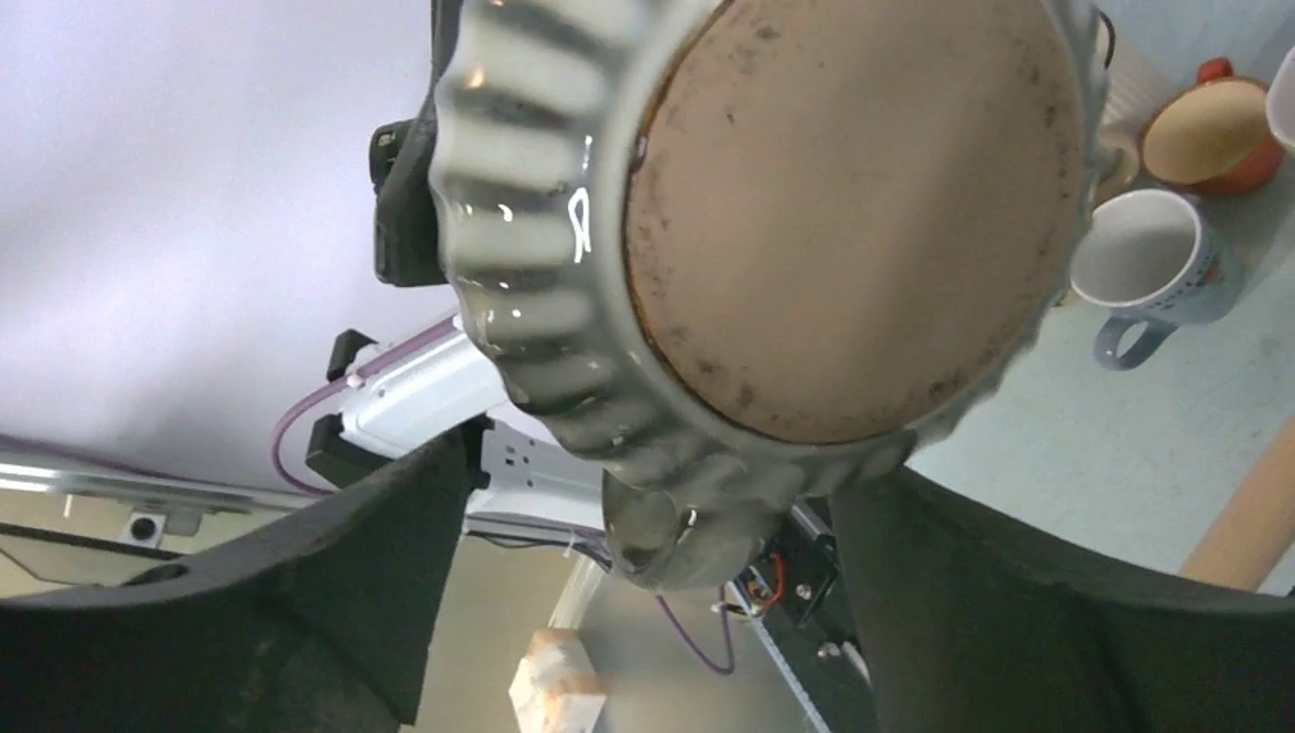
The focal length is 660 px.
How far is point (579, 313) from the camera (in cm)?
7.2
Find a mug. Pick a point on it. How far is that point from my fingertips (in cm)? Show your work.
Where the fingertips would meet: at (645, 441), depth ≈ 14.9 cm
Mug: at (1153, 266), depth ≈ 37.1 cm
Ahead = object depth − fingertip depth = 37.1 − 14.9 = 22.2 cm
Right of the fingertips ≈ 28.7 cm
Down from the fingertips ≈ -7.4 cm
Straight-line distance = √(ahead² + right² + down²) = √(22.2² + 28.7² + (-7.4)²) = 37.0 cm
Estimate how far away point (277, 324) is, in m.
0.716
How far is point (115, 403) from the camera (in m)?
0.696
